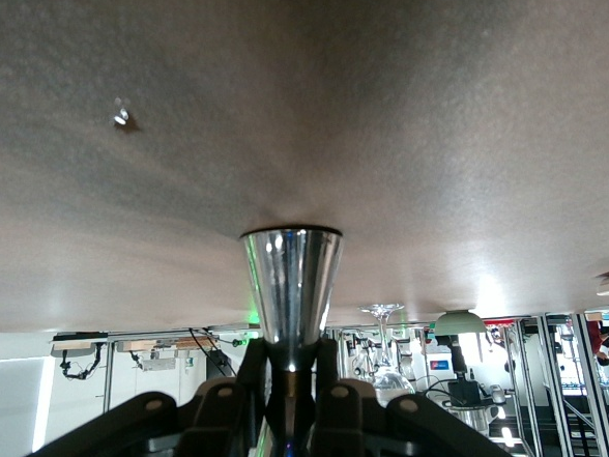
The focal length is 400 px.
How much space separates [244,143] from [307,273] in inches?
2.78

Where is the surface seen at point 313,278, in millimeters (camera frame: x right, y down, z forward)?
(3, 17, 142)

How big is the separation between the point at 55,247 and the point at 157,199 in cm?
7.0

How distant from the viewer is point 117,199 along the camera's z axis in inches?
4.14

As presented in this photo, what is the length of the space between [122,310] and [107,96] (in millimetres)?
412

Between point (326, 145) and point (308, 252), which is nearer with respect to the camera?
point (326, 145)

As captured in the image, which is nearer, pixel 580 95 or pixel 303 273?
pixel 580 95

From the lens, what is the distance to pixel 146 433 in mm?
104

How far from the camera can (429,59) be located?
0.06 m

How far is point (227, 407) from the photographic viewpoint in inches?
4.38

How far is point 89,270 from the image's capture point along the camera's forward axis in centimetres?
19.9

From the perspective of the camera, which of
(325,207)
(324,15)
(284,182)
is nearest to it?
(324,15)

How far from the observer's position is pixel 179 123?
70mm

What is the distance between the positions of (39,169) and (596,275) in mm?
398

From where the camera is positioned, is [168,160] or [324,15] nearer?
[324,15]

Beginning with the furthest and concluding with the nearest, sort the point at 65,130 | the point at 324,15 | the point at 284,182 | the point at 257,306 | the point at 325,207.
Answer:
the point at 257,306
the point at 325,207
the point at 284,182
the point at 65,130
the point at 324,15

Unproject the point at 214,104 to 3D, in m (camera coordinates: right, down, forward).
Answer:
(-0.014, -0.020, 0.065)

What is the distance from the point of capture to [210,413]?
10.8cm

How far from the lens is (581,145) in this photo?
0.09 metres

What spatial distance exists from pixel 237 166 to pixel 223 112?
0.02m

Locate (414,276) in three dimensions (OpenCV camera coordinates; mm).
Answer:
(77, 33, 280)

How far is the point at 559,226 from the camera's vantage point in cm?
15.8

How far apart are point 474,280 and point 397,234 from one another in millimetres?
196
